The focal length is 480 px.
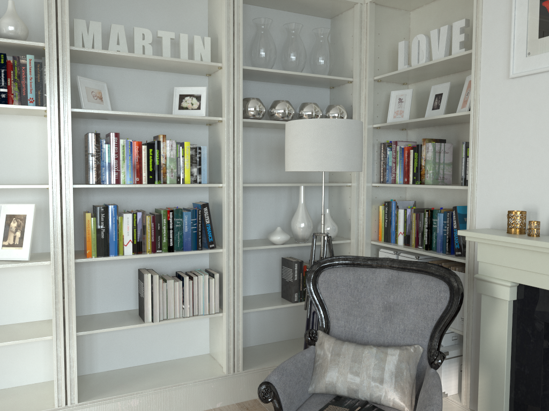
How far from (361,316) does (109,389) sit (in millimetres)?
1537

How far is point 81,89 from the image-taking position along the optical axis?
8.55 ft

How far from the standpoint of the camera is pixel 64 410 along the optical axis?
2.56m

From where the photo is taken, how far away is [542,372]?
2067 mm

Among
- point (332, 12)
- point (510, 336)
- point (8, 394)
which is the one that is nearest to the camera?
point (510, 336)

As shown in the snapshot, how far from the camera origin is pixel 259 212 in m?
3.43

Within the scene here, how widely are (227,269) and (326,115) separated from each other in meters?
1.27

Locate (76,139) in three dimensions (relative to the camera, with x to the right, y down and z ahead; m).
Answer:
(-1.19, -0.40, 2.86)

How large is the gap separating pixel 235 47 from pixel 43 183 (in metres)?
1.38

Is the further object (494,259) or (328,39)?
(328,39)

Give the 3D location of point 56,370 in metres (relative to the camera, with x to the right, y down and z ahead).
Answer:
(-1.16, 0.88, 2.53)

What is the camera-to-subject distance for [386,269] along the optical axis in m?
2.42

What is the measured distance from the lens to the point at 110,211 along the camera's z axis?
2.69 metres

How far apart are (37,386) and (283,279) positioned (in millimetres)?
1655

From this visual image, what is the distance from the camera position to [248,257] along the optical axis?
3.42 m

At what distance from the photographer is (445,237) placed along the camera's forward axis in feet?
9.28

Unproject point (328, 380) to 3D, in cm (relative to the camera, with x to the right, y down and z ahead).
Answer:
(25, 80, 217)

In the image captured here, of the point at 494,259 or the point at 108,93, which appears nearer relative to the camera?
the point at 494,259

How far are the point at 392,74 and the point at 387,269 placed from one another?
1391 millimetres

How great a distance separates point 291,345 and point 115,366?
4.02ft

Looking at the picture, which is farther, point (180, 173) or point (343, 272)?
point (180, 173)

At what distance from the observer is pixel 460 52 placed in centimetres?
271

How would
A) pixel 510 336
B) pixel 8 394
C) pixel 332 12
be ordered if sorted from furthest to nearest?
pixel 332 12 > pixel 8 394 > pixel 510 336
